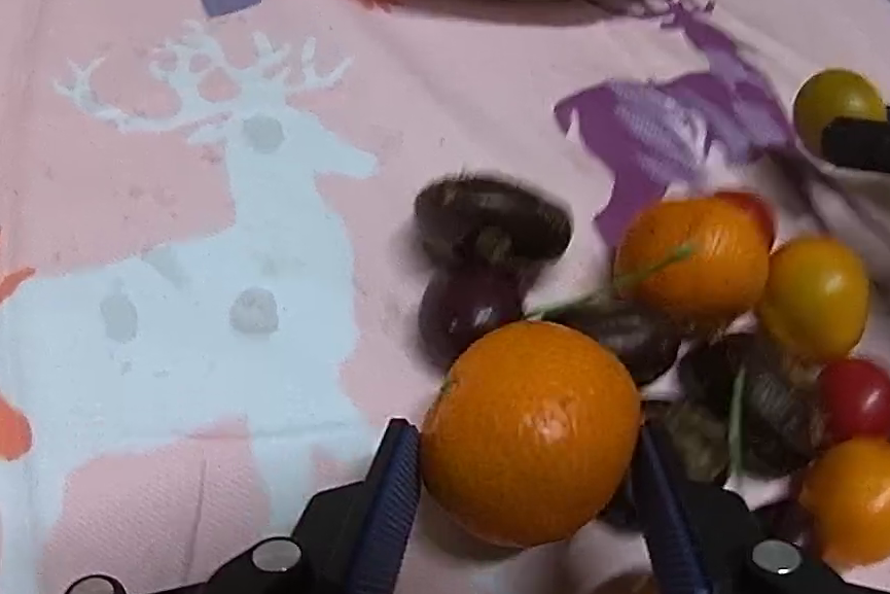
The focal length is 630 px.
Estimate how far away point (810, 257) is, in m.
0.186
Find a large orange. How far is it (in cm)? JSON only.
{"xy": [531, 433], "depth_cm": 10.5}
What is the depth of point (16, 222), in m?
0.137
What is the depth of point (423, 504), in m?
0.136
